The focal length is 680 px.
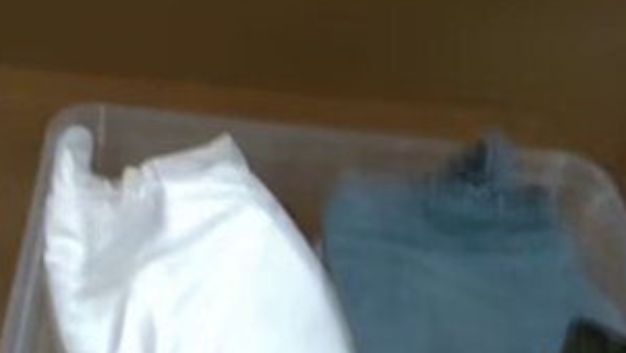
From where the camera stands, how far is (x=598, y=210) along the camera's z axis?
0.497 m

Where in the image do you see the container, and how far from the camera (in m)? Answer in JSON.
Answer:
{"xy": [32, 312], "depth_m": 0.332}

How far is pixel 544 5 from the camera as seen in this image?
631mm

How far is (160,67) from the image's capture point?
62.5 centimetres

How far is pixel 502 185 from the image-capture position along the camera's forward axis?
0.470 m

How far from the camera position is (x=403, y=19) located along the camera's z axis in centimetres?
62.3

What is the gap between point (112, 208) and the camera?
14.50 inches

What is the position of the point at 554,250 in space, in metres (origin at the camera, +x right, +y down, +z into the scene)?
(0.155, 0.046, 0.461)

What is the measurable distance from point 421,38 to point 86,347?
43.6 centimetres

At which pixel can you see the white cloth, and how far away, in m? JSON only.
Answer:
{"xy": [195, 322], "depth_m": 0.351}

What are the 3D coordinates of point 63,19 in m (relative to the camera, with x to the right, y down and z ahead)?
(-0.220, -0.138, 0.565)

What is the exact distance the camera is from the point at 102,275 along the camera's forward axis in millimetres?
350

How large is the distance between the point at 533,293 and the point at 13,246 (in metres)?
0.362

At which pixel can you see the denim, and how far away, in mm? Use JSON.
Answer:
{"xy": [463, 302], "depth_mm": 416}

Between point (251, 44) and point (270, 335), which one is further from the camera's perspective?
point (251, 44)

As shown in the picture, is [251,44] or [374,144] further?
[251,44]

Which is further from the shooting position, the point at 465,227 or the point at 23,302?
the point at 465,227

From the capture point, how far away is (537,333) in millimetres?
412

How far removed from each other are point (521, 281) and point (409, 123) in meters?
0.283

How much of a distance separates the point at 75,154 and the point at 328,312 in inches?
6.85
